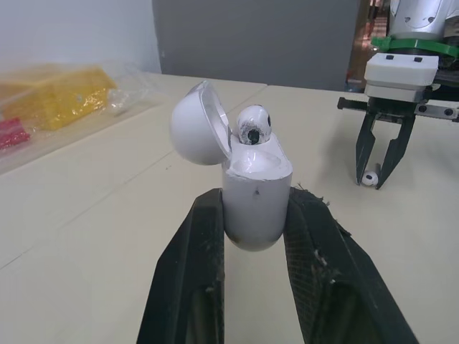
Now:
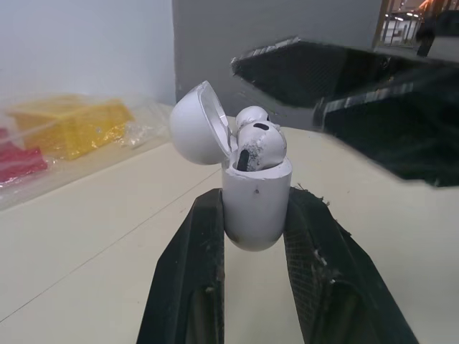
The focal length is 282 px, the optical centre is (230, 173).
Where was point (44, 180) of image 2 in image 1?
[25, 149]
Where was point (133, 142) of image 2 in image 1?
[116, 108]
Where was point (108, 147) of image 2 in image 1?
[90, 114]
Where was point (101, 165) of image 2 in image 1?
[83, 131]
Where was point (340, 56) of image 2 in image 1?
moved
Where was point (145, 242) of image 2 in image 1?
[130, 200]
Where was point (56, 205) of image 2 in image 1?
[39, 171]
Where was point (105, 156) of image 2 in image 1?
[87, 123]
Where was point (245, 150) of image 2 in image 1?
moved
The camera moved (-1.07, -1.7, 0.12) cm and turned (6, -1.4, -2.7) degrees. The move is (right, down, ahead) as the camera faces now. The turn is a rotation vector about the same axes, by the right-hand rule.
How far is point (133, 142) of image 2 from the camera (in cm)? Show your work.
In image 1: (116, 108)
Lens distortion: small
With the camera's turn undone = (116, 108) rotated by (-6, 1.4, 2.7) degrees = (128, 134)
Disparity in y = 134 - 142 = -8 px, too small to triangulate
Depth ≈ 53.9 cm
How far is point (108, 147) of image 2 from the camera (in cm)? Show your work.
In image 1: (90, 114)
Lens distortion: small
With the camera's turn undone = (90, 114) rotated by (-6, 1.4, 2.7) degrees = (103, 139)
Disparity in y = 139 - 147 = -8 px, too small to triangulate
Depth ≈ 51.3 cm
